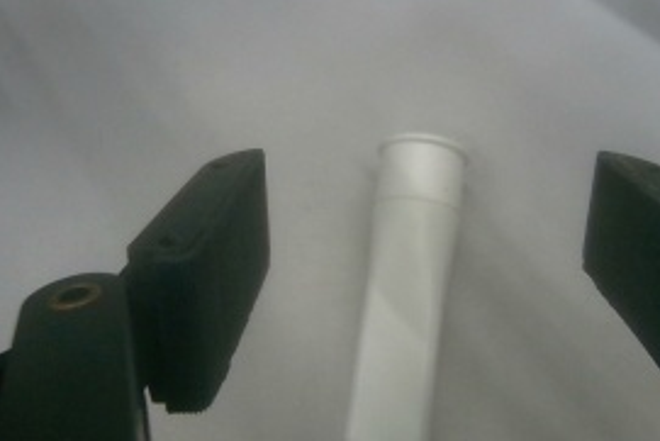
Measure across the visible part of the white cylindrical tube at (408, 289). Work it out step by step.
Physical span: about 1.8 cm
Edges: (369, 285), (442, 293)
Span in pixels = sqrt((442 - 369)^2 + (293 - 285)^2) = 73 px
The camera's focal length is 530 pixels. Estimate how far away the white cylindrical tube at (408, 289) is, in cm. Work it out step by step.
Distance = focal length * physical span / span in pixels = 530 * 1.8 / 73 = 13.1 cm
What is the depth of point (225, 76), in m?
0.195
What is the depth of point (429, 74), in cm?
18.4
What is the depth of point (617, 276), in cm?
8.7
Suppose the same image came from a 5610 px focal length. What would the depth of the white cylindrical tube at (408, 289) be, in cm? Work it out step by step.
Distance = focal length * physical span / span in pixels = 5610 * 1.8 / 73 = 138.3 cm
